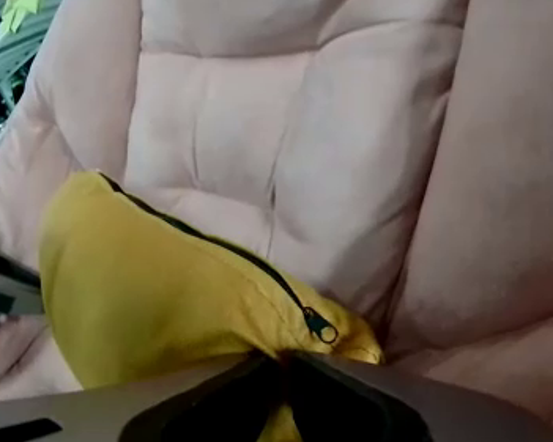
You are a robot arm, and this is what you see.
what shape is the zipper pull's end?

a small ring

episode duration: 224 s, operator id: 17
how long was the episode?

224 s

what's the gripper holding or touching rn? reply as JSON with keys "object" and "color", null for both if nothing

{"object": "fabric pouch", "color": "yellow"}

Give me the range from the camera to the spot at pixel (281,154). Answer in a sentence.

The spot at pixel (281,154) appears at a camera distance of 0.182 metres.

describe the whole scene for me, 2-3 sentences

A yellow fabric pouch with a black zipper is pinched between the dark gripper fingertips at the bottom of the view. Behind it is a pale pink padded seat with stitched seams. A bit of something green shows in the top left corner.

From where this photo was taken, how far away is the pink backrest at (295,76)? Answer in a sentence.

From where the picture was taken, the pink backrest at (295,76) is about 0.177 metres away.

